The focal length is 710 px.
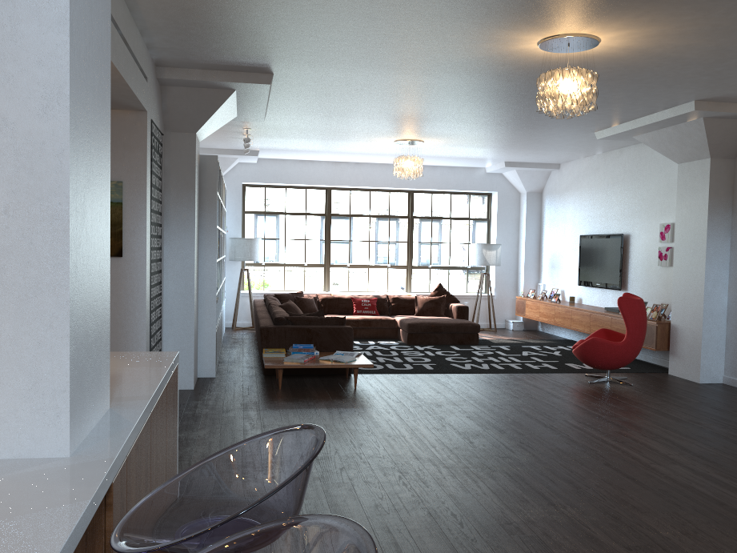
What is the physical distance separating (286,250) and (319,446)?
1155cm

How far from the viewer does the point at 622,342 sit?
7.75 meters

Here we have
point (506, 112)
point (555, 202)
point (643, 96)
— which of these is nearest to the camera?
point (643, 96)

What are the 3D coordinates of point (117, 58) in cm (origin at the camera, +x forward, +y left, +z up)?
(430, 152, 132)

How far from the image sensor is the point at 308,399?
265 inches

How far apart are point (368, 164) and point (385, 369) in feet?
17.6

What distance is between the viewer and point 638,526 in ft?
12.4

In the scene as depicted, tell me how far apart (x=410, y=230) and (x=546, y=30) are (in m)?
8.41

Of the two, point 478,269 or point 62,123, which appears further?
point 478,269

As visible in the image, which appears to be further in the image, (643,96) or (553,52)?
(643,96)

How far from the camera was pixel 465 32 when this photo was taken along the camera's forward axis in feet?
16.6

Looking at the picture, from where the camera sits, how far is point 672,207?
30.0 feet

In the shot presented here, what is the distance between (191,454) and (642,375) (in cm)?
577

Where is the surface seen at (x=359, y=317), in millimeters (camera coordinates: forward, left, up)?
(11316, 141, -652)

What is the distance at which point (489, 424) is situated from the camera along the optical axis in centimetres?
593

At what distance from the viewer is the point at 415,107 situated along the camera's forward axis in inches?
305

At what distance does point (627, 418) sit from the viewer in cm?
624

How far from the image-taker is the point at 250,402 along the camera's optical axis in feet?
21.5

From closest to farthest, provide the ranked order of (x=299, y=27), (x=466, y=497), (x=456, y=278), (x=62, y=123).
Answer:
1. (x=62, y=123)
2. (x=466, y=497)
3. (x=299, y=27)
4. (x=456, y=278)

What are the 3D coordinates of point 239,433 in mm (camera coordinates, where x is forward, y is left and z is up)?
(5463, 996, -1213)

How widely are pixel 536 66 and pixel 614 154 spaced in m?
5.16

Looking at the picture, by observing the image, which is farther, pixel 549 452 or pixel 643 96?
pixel 643 96

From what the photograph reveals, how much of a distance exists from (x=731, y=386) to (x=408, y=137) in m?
5.07
